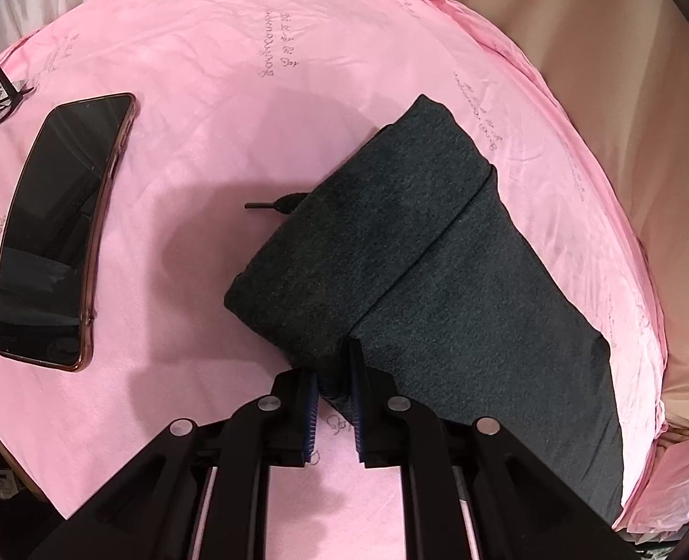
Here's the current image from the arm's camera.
Q1. Does the gap between the lens and pixel (404, 288) exceed 30 cm? Return a boolean.
A1. False

Q2. In this picture, how far from the camera is pixel (318, 285) in centimeters?
A2. Approx. 11.1 cm

Q3. At what distance from the camera does pixel (458, 455) appear in centimeters?
A3. Approx. 6.5 cm

Q4. Pixel (416, 365) — depth in centimeters?
A4. Approx. 13.4 cm

